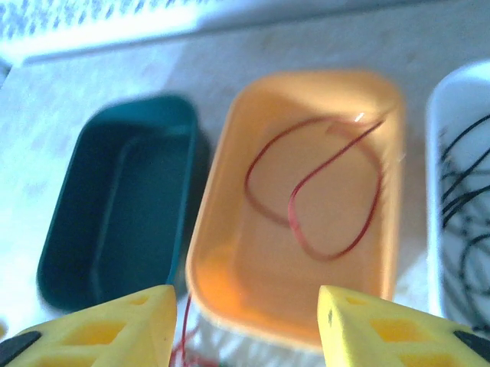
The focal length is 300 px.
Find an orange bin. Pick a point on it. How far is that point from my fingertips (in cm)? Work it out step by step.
Where the fingertips would meet: pixel (247, 300), depth ~ 9.3 cm
Orange bin: pixel (222, 252), depth ~ 30.0 cm
Ahead = object depth - fingertip depth = 30.0 - 9.3 = 20.7 cm
Right of the fingertips ~ -2.3 cm
Down from the fingertips ~ 3.0 cm
Distance = sqrt(ahead**2 + right**2 + down**2) = sqrt(20.7**2 + (-2.3)**2 + 3.0**2) = 21.0 cm
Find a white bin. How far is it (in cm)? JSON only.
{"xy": [436, 153], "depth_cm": 23.2}
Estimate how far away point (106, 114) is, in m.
0.372
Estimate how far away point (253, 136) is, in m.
0.345
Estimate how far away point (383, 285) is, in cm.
21.4
